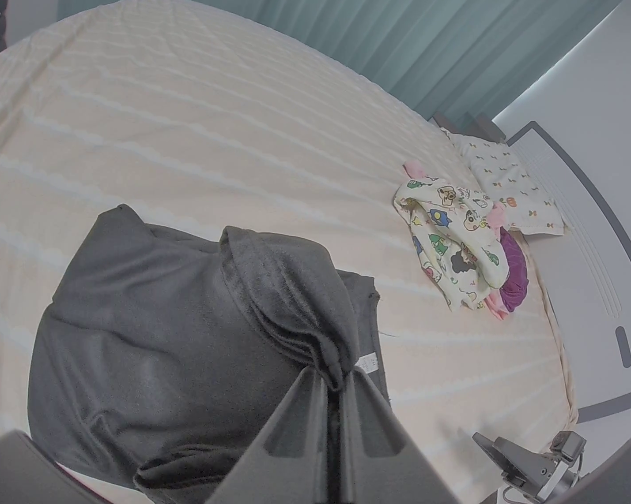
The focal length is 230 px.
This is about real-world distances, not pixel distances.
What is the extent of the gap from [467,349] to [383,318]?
0.664 ft

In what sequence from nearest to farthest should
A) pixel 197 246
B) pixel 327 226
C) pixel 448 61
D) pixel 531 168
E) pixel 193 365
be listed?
1. pixel 193 365
2. pixel 197 246
3. pixel 327 226
4. pixel 531 168
5. pixel 448 61

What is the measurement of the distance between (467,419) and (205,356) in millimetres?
378

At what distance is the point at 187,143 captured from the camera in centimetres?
26.8

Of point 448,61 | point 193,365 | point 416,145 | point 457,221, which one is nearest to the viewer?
point 193,365

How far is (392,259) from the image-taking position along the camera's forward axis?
34.6cm

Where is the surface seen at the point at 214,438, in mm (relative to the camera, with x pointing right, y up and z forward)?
(-75, -135, 131)

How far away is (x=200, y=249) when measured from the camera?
185mm

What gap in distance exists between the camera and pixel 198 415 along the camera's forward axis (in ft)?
0.441

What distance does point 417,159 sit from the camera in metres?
0.627

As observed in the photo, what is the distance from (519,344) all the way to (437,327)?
36.7 centimetres

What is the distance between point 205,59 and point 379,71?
3.898 ft

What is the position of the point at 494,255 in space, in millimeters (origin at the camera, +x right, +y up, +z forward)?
(328, -8, 349)

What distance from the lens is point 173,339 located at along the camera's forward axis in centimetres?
14.8

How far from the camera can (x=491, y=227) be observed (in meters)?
0.417

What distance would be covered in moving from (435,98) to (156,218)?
1.726 m

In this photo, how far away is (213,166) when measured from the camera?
0.270 m

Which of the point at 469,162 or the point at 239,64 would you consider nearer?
the point at 239,64

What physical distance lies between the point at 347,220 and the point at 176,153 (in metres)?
0.252

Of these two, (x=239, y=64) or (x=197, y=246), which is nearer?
(x=197, y=246)

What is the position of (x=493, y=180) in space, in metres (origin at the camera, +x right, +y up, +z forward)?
(0.769, 0.313, 0.802)

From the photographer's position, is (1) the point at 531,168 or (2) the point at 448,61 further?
(2) the point at 448,61

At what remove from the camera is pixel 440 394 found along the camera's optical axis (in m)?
0.263
